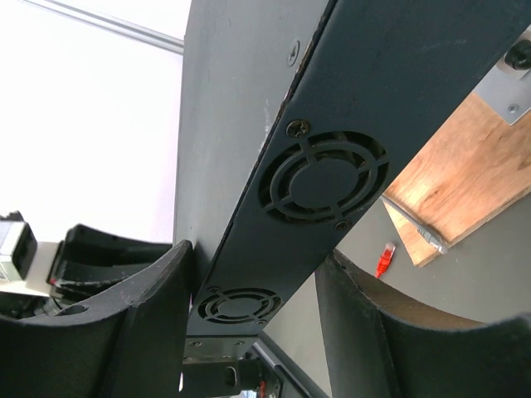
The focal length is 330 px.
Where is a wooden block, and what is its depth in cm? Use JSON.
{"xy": [470, 172], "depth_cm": 34.6}
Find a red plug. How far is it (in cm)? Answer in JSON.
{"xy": [386, 257], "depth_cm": 44.3}
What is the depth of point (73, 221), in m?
0.84
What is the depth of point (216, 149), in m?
0.13
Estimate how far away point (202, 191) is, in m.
0.15
